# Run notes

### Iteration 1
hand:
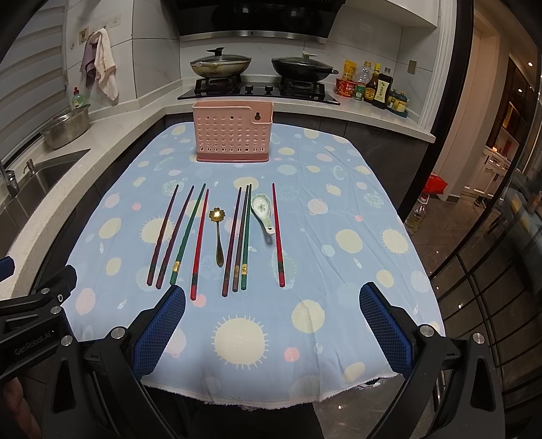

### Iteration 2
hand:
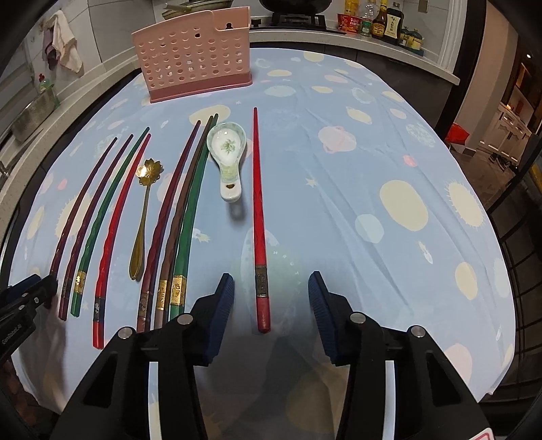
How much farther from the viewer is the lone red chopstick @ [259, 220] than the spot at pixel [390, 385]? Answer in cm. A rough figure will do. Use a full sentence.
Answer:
The extra depth of the lone red chopstick @ [259, 220] over the spot at pixel [390, 385] is 6cm.
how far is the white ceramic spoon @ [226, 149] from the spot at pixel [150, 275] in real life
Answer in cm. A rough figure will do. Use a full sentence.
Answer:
Taking depth into account, the spot at pixel [150, 275] and the white ceramic spoon @ [226, 149] are 13cm apart.
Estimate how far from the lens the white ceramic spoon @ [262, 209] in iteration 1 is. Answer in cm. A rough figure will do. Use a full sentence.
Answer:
As far as I can tell, the white ceramic spoon @ [262, 209] in iteration 1 is 39cm from the camera.
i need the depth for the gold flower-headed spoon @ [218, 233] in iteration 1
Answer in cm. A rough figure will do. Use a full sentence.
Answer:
The depth of the gold flower-headed spoon @ [218, 233] in iteration 1 is 35cm.
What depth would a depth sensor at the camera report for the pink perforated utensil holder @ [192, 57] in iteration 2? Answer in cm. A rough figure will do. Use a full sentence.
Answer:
From where the picture was taken, the pink perforated utensil holder @ [192, 57] in iteration 2 is about 22cm away.
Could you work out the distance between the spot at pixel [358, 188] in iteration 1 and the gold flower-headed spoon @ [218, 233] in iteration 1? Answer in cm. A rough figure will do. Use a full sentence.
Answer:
Taking depth into account, the spot at pixel [358, 188] in iteration 1 and the gold flower-headed spoon @ [218, 233] in iteration 1 are 34cm apart.
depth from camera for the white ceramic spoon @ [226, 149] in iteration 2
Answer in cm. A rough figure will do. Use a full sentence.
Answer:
The white ceramic spoon @ [226, 149] in iteration 2 has a depth from the camera of 19cm.
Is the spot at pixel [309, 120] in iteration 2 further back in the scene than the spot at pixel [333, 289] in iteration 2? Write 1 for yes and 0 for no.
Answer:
1
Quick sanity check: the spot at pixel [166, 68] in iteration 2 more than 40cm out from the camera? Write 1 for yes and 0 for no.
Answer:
0
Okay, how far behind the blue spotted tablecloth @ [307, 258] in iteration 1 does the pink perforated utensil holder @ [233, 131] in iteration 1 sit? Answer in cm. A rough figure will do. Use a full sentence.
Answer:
Compared with the blue spotted tablecloth @ [307, 258] in iteration 1, the pink perforated utensil holder @ [233, 131] in iteration 1 is farther from the lens by 14cm.
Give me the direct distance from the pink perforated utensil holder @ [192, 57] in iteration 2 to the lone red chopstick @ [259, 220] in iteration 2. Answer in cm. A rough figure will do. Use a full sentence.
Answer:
Measured in 3D, the distance from the pink perforated utensil holder @ [192, 57] in iteration 2 to the lone red chopstick @ [259, 220] in iteration 2 is 29cm.
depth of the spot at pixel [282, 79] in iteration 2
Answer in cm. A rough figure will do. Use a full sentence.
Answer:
The distance between the lens and the spot at pixel [282, 79] in iteration 2 is 30cm.
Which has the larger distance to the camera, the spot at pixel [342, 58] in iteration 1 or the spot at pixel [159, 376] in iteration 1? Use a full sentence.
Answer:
Of the spot at pixel [342, 58] in iteration 1 and the spot at pixel [159, 376] in iteration 1, the one farther from the camera is the spot at pixel [342, 58] in iteration 1.
